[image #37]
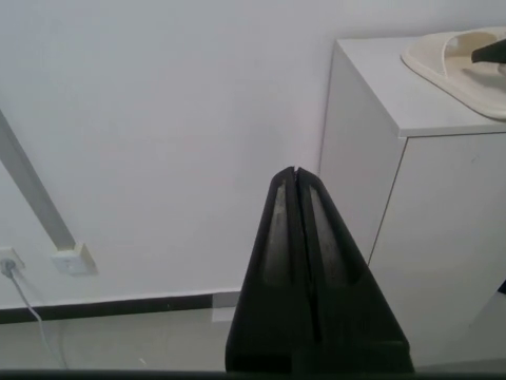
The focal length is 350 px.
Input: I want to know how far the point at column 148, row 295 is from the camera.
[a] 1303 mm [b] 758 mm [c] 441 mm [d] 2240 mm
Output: b
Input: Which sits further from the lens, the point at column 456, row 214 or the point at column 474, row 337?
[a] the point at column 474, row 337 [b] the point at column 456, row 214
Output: a
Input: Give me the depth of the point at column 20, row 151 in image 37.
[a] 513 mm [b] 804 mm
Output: a
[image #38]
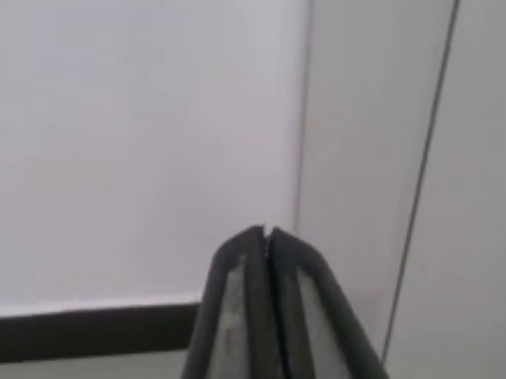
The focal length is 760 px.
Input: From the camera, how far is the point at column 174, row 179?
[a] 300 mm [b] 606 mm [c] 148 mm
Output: b
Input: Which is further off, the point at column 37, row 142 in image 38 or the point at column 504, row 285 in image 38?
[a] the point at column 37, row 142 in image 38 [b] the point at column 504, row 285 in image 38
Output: a
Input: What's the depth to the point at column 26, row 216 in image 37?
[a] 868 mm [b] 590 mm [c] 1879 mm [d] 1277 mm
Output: b
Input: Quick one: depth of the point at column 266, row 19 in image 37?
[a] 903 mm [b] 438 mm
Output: b
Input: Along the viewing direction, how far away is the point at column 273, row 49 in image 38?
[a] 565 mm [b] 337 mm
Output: a
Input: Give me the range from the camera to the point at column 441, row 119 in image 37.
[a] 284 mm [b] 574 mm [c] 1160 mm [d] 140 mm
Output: a
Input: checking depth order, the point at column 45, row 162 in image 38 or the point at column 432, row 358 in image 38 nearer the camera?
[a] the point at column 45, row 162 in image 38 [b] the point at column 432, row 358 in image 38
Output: b
